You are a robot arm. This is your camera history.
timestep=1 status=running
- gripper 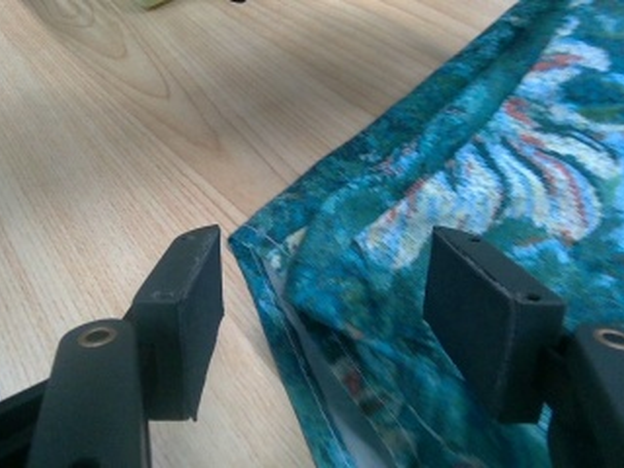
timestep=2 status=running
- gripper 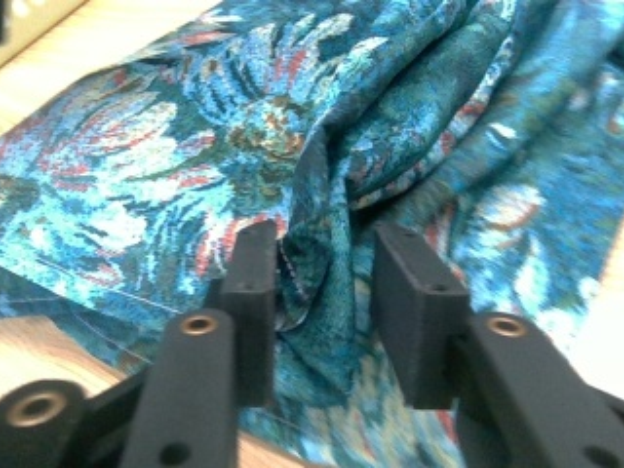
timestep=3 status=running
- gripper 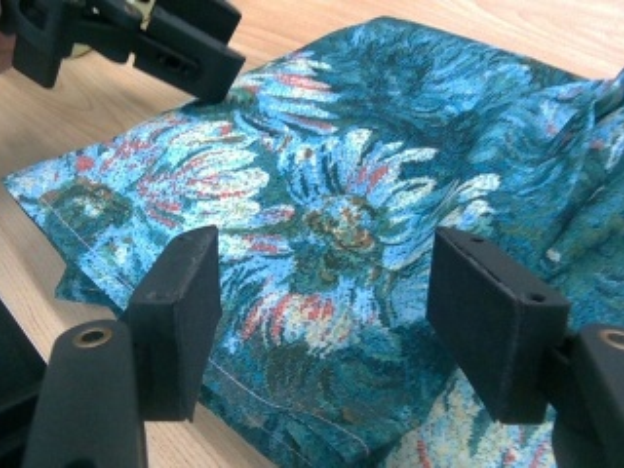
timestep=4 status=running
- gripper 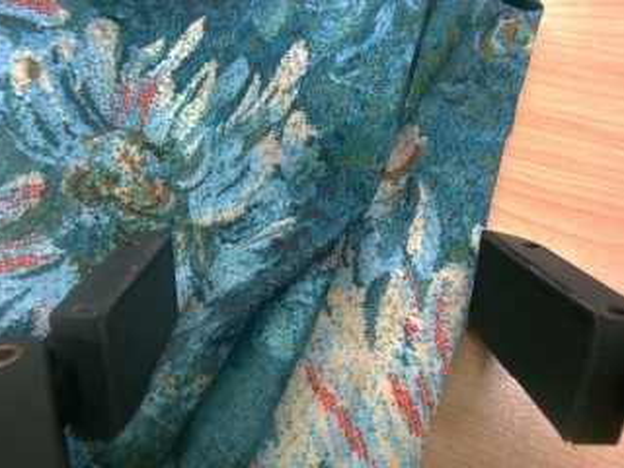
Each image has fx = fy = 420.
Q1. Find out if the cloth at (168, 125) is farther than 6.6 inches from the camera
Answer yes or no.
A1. No

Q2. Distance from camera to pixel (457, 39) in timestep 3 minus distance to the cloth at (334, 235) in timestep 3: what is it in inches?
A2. 2.8

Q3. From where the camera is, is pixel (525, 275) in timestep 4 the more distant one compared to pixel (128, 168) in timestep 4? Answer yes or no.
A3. No

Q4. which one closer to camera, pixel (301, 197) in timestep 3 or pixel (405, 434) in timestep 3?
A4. pixel (405, 434) in timestep 3

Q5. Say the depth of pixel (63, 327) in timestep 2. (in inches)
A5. 5.4

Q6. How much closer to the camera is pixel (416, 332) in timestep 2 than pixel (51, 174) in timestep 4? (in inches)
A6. 1.5

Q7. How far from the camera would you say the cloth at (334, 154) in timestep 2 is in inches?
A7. 4.4

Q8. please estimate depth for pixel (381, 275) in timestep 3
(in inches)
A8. 5.6

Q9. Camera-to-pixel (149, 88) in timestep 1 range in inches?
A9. 7.0

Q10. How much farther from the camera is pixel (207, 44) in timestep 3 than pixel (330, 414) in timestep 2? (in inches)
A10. 2.2

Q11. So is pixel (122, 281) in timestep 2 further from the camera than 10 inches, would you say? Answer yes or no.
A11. No

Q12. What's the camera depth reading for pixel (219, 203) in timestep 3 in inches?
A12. 5.9

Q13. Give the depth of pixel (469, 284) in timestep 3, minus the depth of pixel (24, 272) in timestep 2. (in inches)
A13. -1.4

